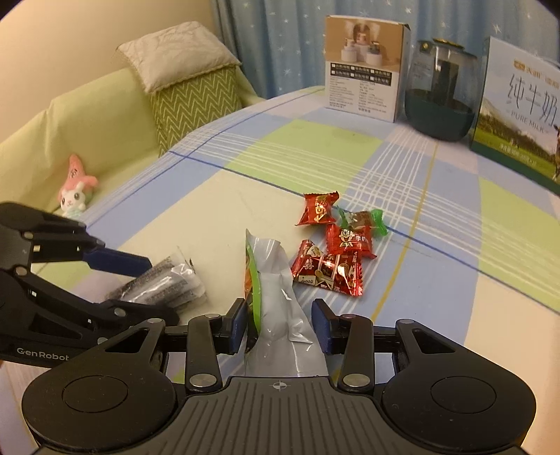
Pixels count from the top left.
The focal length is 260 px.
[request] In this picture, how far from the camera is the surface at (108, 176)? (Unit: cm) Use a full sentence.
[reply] The distance between the lens and the surface at (108, 176) is 101.7 centimeters.
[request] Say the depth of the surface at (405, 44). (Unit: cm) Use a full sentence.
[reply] The surface at (405, 44) sits 29.0 centimeters from the camera.
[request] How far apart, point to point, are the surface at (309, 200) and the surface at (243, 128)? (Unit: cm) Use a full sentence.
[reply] distance from the surface at (309, 200) to the surface at (243, 128) is roughly 22.6 centimeters
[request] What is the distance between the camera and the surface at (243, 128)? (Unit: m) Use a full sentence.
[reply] The z-distance from the camera to the surface at (243, 128) is 0.384 meters.
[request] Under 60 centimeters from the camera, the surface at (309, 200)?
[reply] Yep.
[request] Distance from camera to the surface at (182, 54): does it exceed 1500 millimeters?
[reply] Nope.
